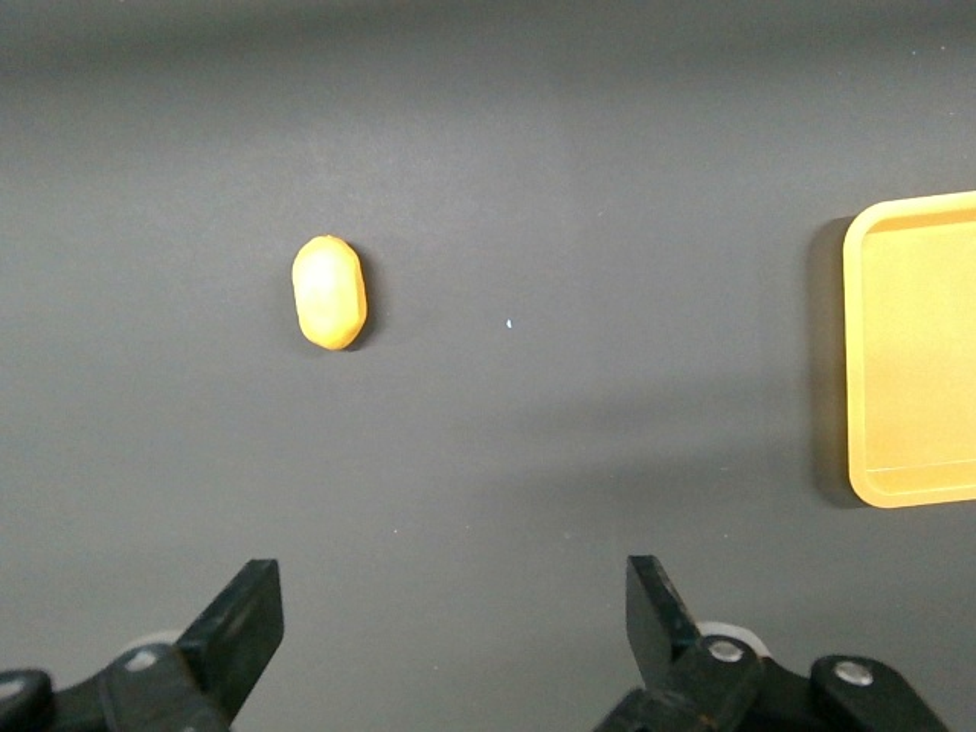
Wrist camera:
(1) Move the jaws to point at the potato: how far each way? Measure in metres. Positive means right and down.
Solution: -0.122, -0.098
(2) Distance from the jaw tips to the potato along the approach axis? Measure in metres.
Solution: 0.318
